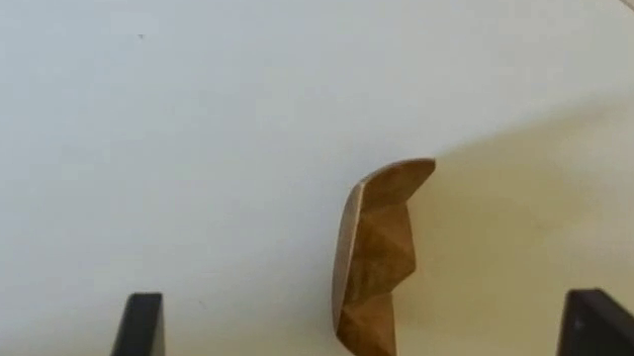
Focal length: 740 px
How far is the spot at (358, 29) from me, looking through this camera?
Roughly 26 cm from the viewpoint.
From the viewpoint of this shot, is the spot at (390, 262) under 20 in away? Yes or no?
Yes.
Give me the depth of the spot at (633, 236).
30 cm.
